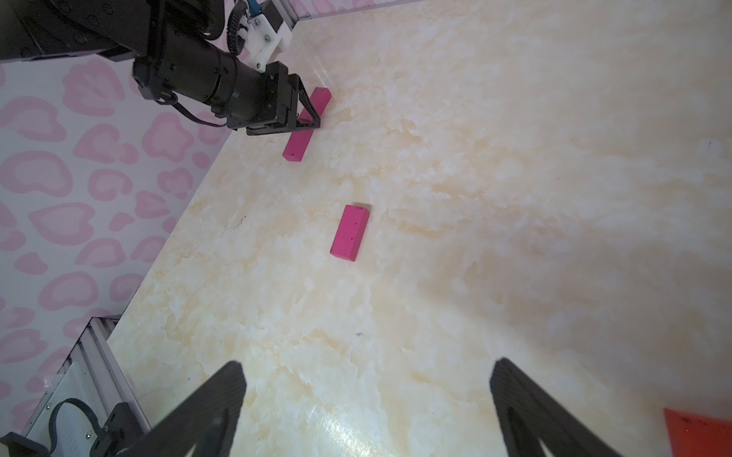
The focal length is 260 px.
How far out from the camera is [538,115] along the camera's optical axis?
271 millimetres

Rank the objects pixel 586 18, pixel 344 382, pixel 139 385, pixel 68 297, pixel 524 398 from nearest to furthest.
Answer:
1. pixel 524 398
2. pixel 344 382
3. pixel 586 18
4. pixel 139 385
5. pixel 68 297

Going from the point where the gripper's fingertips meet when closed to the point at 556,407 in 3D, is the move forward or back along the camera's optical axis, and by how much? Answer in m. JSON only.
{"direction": "back", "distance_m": 0.025}

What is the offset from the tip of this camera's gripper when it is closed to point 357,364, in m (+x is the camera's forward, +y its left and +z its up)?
(0.163, 0.006, -0.077)

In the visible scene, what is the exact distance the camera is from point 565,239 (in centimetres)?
22.2

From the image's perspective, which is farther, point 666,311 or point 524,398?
point 666,311

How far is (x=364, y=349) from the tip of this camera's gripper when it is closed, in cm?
17.8

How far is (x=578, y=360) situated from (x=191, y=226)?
0.557m

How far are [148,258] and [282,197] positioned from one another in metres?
0.376

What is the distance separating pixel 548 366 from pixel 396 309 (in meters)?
0.129

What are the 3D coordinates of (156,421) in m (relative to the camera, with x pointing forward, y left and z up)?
(0.341, 0.276, -0.240)

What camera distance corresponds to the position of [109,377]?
1.347 feet

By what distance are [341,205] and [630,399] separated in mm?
301

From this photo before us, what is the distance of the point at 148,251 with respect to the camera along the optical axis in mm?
538

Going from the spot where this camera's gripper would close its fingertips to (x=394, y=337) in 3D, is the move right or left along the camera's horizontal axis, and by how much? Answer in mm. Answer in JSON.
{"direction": "right", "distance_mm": 30}

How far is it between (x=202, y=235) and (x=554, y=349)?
0.498 metres

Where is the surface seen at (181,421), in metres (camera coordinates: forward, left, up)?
(0.067, 0.047, -0.047)

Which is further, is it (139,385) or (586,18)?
(139,385)

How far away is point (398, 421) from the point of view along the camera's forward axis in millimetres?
227

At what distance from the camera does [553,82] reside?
0.909 ft

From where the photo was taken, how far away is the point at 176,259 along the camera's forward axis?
1.475 feet

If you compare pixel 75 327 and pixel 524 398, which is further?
pixel 75 327

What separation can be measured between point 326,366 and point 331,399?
0.093ft

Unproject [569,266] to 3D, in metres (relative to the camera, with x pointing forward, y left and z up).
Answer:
(0.215, -0.173, -0.030)

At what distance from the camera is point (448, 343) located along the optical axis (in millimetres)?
232

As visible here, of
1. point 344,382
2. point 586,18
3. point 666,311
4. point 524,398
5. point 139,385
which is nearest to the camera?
point 524,398

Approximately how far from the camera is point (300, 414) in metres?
0.265
